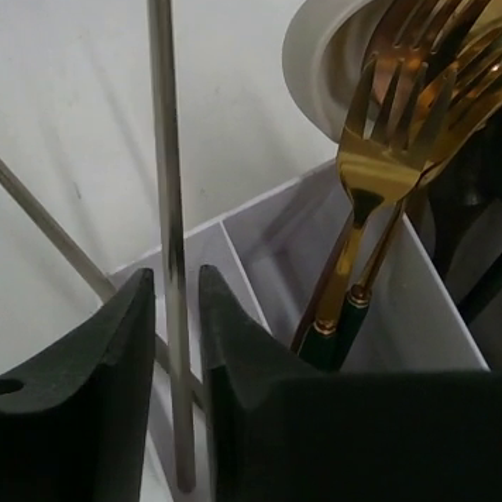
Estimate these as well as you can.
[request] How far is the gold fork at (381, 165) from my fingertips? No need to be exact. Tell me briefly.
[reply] That's about 6 centimeters.
